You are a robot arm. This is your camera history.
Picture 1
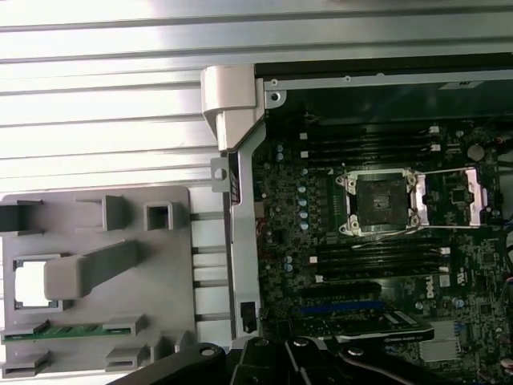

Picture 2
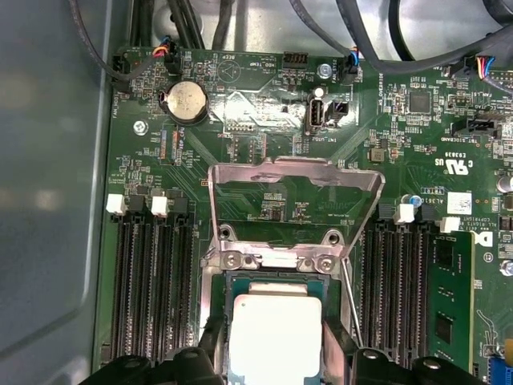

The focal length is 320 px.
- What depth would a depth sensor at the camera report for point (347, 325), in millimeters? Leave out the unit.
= 159
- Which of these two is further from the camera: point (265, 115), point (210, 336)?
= point (265, 115)
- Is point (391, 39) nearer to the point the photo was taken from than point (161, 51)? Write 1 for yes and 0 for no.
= 0
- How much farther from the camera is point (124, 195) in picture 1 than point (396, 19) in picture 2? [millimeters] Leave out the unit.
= 199
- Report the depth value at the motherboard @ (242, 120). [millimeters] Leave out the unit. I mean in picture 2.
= 166
